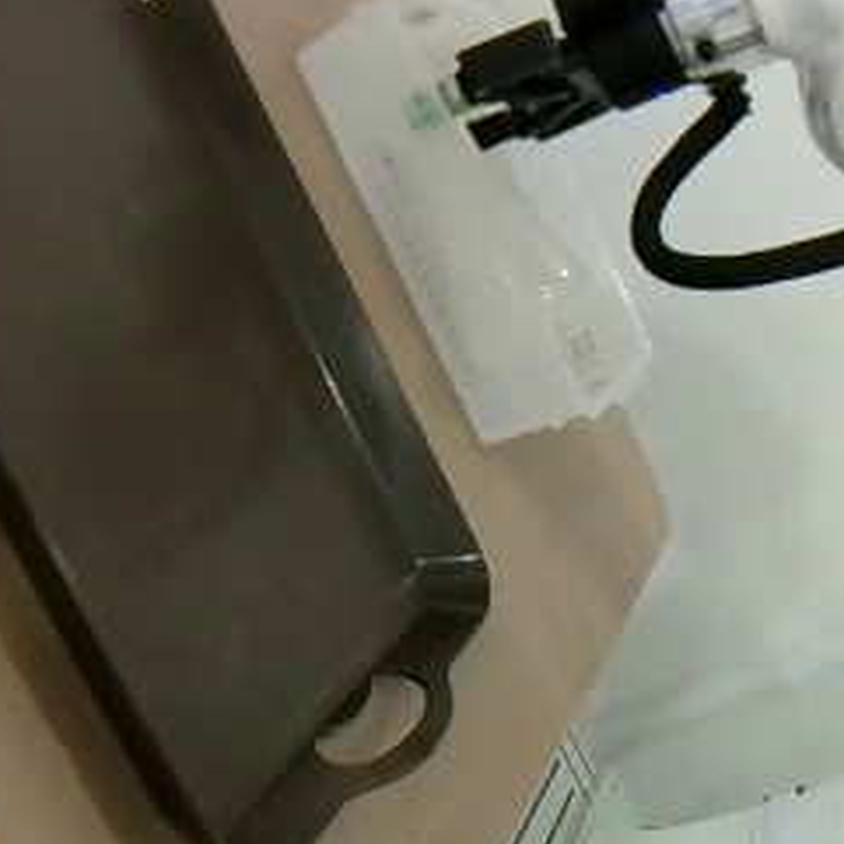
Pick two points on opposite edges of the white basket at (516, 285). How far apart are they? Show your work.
True size ≈ 27.8 cm
Edge pixels: (376, 0), (580, 419)
Size in the image = √((580 - 376)² + (419 - 0)²) = 466 px
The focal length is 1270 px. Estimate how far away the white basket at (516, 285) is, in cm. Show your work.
Depth = focal length · true size / size in the image = 1270 · 27.8 / 466 = 75.8 cm
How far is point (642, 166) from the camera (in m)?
1.556
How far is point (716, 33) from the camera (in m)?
0.699
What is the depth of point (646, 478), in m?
1.070
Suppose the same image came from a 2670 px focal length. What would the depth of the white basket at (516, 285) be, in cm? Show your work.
Depth = focal length · true size / size in the image = 2670 · 27.8 / 466 = 159.3 cm
